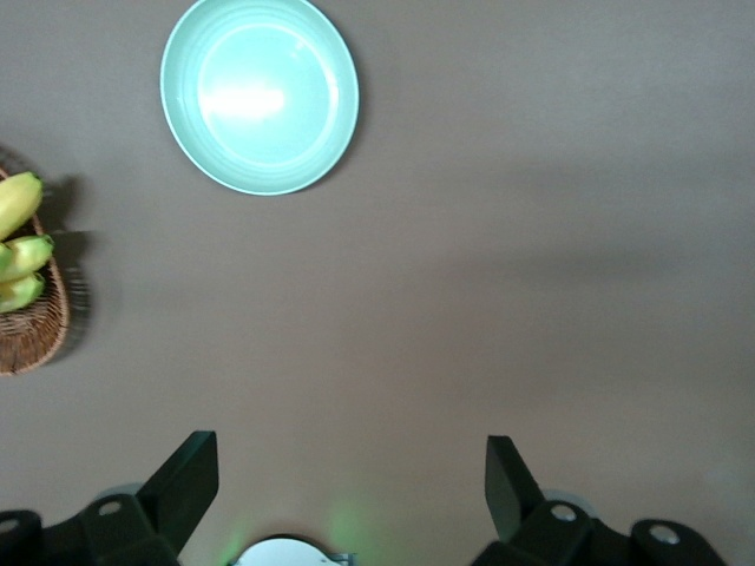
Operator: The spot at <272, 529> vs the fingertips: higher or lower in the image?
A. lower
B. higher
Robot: A. lower
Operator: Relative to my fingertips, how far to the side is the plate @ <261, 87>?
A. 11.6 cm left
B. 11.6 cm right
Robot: A. 11.6 cm left
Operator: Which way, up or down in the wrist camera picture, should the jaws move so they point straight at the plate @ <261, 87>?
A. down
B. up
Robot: B. up
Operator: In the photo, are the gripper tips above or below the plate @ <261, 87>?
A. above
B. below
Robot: B. below
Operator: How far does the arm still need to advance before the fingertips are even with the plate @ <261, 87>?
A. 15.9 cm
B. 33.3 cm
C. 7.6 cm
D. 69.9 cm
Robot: B. 33.3 cm
